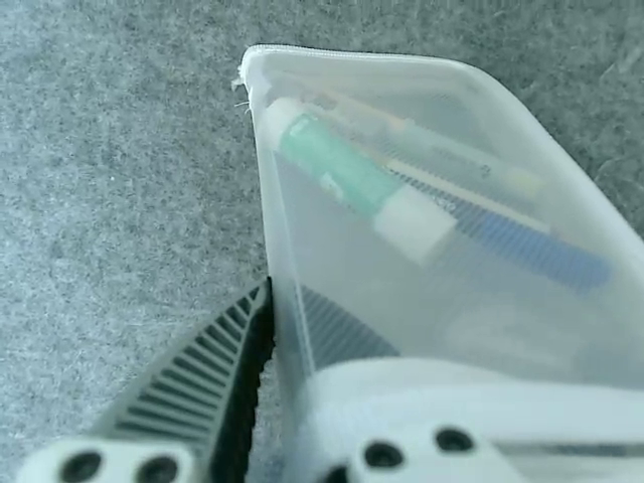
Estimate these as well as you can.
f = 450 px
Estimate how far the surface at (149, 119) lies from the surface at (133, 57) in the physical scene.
I get 3.3 cm.
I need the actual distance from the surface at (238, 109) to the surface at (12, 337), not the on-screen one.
My estimate is 17.8 cm.
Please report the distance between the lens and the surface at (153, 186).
25.2 cm, roughly.
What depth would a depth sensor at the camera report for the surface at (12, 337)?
It's 25.2 cm away.
